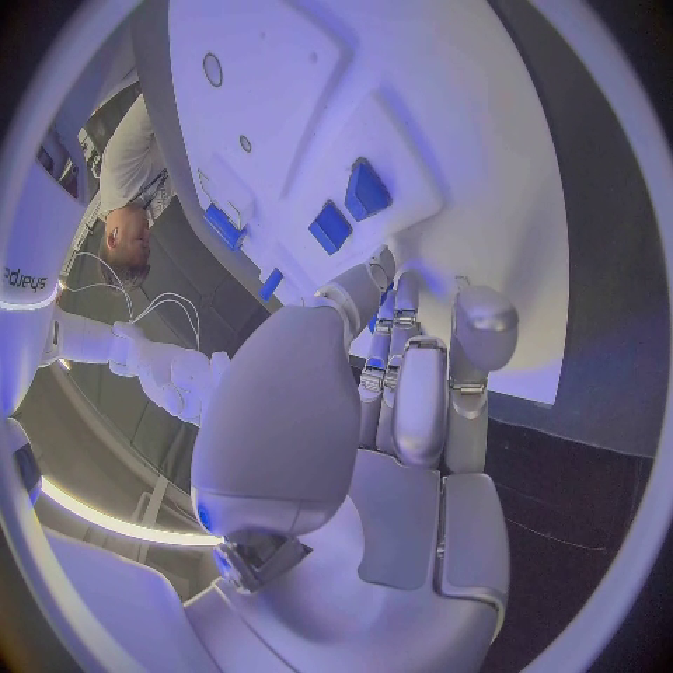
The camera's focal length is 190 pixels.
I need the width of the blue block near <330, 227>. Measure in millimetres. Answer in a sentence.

A gripper closing on the blue block near <330, 227> needs an opening of about 20 mm.

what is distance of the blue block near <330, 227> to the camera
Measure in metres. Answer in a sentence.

The blue block near <330, 227> sits 0.110 m from the camera.

